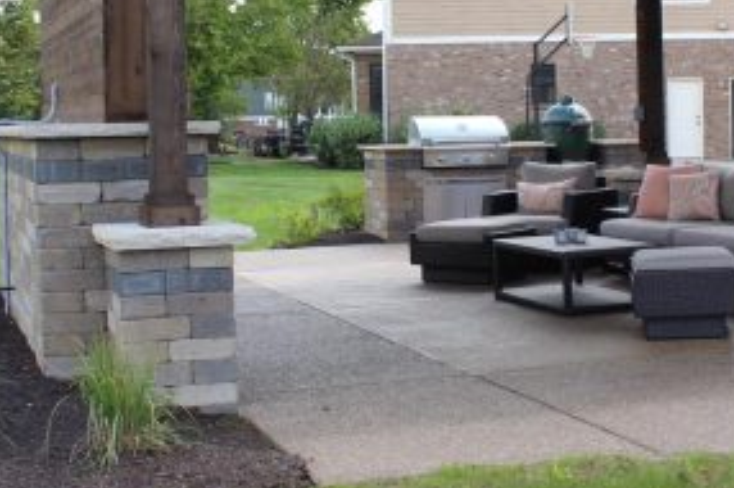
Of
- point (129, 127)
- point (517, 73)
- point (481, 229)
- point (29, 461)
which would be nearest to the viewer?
point (29, 461)

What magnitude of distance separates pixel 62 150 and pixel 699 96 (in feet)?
76.2

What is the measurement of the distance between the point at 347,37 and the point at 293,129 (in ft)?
13.8

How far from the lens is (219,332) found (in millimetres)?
6273

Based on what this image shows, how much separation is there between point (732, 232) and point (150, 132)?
4481 mm

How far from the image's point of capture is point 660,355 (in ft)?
24.6

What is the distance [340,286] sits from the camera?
36.3 ft

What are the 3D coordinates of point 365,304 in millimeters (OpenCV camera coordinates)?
(-6, 429, 9948)

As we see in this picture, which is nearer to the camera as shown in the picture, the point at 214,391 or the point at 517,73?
the point at 214,391

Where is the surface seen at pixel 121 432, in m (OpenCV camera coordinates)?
(-0.94, 0.72, 5.45)

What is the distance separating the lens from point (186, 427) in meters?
5.95

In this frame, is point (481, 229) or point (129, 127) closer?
point (129, 127)

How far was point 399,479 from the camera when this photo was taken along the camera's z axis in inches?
203

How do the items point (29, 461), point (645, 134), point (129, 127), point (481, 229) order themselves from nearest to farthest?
point (29, 461)
point (129, 127)
point (481, 229)
point (645, 134)

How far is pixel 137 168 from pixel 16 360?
52.9 inches

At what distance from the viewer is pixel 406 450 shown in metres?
5.61

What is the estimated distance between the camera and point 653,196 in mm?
10692

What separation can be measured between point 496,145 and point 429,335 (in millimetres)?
6328

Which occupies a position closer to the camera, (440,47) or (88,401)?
(88,401)

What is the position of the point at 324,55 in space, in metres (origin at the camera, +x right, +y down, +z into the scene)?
(-1.35, -6.02, 43.78)

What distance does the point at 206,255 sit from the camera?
246 inches

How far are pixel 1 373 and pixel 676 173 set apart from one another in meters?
5.60

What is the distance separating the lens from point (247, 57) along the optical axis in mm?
39646
